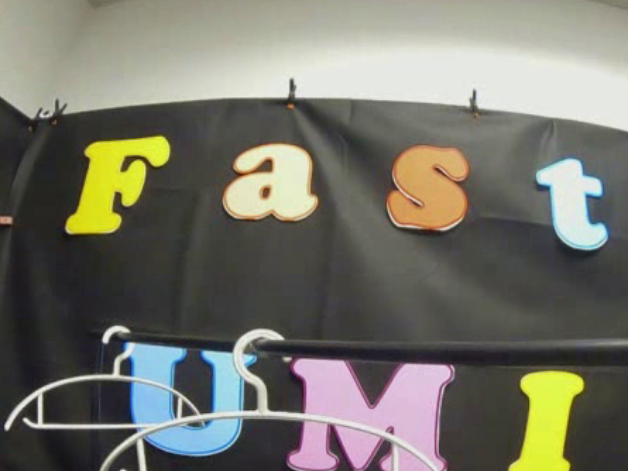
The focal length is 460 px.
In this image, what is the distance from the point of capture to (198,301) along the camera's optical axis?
3.372 ft

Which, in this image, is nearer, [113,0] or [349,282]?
[349,282]

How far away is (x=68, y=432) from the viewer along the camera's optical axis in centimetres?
89.4

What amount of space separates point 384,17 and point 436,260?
1.16 metres

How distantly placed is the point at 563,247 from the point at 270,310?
2.433ft

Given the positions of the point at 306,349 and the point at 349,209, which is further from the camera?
the point at 349,209

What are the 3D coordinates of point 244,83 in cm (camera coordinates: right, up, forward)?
(-23.4, 57.6, 141.7)

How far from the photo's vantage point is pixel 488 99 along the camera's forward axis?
1.29 meters

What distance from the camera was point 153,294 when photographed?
104.0 centimetres

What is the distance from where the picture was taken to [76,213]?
1.11 meters

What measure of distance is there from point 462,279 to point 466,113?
57.3 centimetres

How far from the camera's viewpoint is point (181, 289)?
1032 millimetres

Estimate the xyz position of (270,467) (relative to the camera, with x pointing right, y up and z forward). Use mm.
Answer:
(-109, -580, 881)

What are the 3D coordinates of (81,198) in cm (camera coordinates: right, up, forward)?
(-64.3, 13.6, 113.1)

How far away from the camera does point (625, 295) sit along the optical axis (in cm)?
93.0

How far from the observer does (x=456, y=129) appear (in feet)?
3.89

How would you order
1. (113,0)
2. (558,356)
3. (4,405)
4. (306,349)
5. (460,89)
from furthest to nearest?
(113,0) > (460,89) > (4,405) > (306,349) > (558,356)

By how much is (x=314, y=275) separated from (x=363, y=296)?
5.02 inches

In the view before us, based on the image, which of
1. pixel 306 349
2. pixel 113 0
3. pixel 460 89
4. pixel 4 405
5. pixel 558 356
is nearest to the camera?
pixel 558 356

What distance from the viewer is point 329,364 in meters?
0.95

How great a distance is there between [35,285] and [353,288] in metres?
0.83

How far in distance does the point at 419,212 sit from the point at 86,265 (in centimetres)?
85.5

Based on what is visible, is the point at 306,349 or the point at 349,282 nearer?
the point at 306,349
